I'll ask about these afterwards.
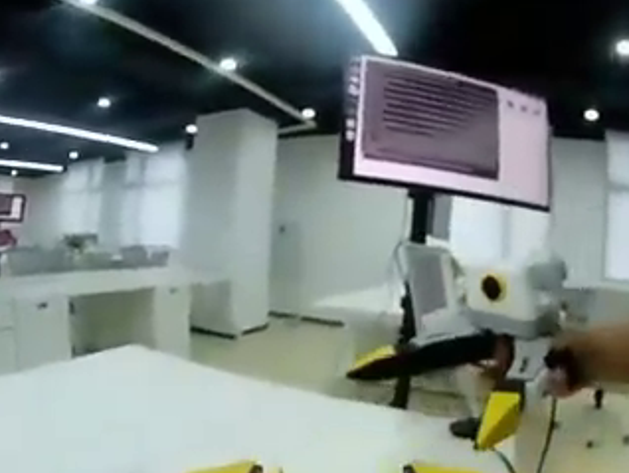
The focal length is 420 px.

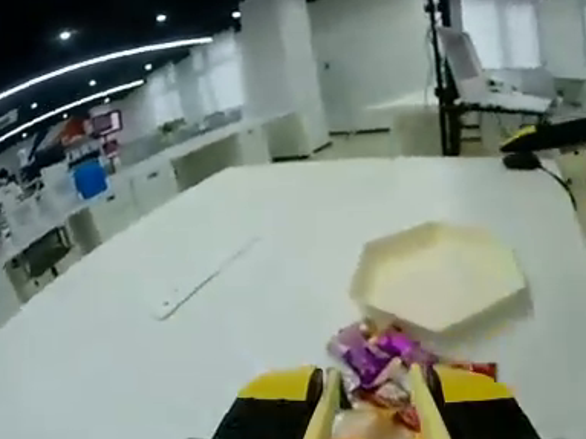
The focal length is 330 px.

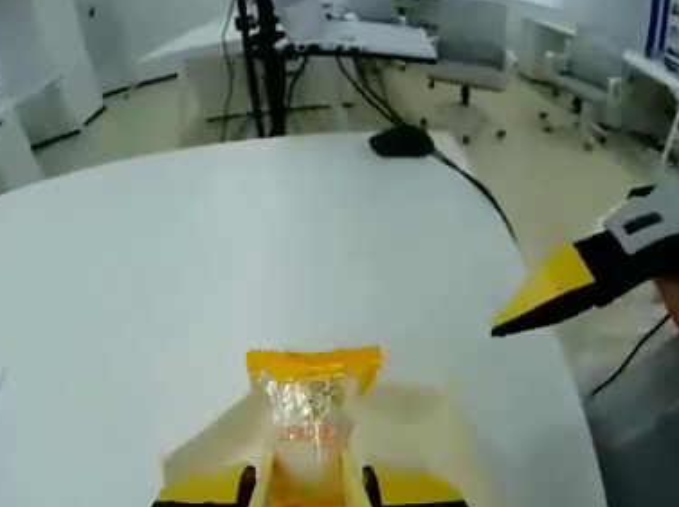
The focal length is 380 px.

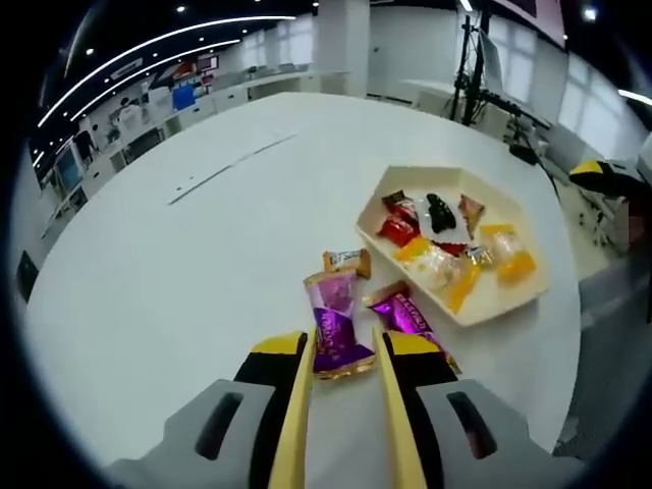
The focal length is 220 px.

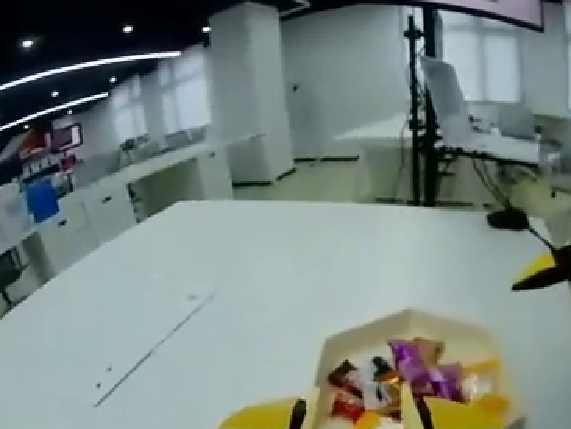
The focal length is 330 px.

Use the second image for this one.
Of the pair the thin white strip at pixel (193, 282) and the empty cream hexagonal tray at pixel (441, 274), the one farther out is the thin white strip.
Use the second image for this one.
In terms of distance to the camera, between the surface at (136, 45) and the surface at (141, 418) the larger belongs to the surface at (136, 45).
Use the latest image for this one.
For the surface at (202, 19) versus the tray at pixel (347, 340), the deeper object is the surface at (202, 19).
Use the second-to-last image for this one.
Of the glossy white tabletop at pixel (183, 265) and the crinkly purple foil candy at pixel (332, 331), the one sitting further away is the glossy white tabletop.
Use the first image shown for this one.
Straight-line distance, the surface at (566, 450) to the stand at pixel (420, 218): 1.9 meters.
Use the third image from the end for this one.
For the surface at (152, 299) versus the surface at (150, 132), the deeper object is the surface at (150, 132).
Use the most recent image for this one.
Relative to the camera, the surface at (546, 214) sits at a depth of 2.2 meters.
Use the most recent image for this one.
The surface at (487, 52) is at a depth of 3.4 meters.
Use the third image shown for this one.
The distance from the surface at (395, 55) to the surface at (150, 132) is 2.8 meters.
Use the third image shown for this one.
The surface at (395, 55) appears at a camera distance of 0.6 meters.
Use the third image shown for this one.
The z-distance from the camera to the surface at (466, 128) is 2.3 meters.
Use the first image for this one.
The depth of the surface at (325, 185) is 5.3 meters.
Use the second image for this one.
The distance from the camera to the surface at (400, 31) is 3.9 meters.
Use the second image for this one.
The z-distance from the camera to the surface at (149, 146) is 4.1 meters.
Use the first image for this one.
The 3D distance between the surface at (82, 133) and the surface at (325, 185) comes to 3.4 meters.
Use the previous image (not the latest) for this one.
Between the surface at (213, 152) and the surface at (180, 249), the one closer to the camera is the surface at (180, 249).
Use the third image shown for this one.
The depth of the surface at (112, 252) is 0.4 meters.
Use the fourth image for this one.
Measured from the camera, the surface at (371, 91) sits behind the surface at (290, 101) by 3.2 meters.
